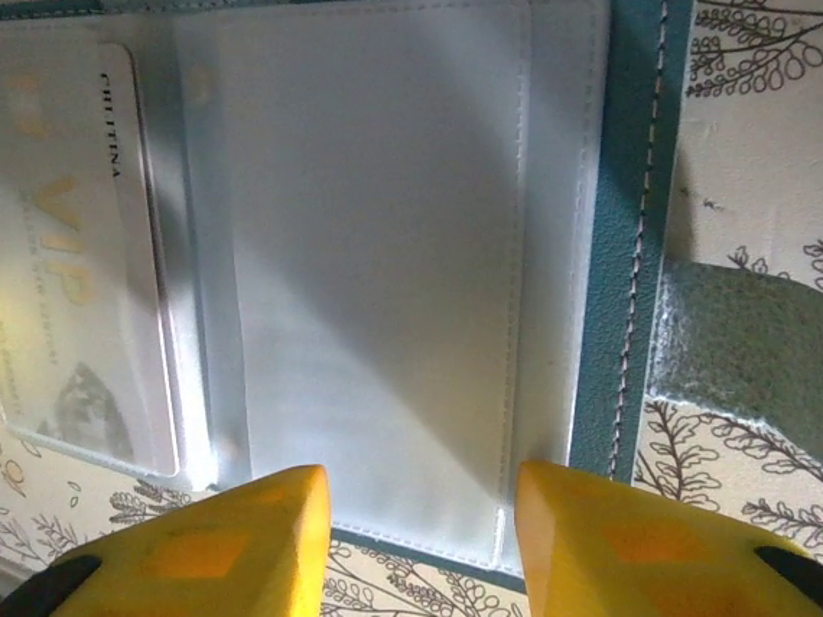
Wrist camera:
the credit card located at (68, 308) side relative to gripper (left/right) ... left
